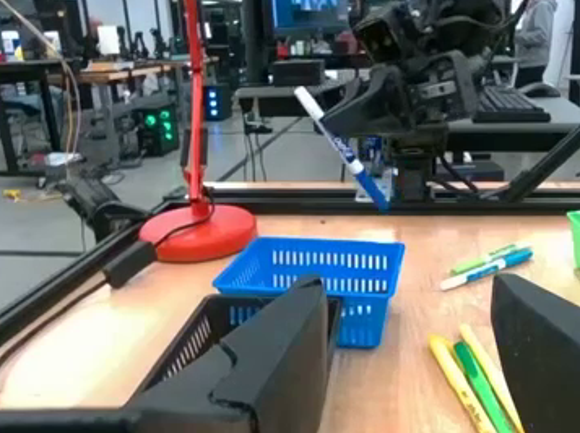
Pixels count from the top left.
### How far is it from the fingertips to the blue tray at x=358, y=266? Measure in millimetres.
416

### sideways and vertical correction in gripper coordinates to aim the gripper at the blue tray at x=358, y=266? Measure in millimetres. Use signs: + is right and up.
(-10, -184)

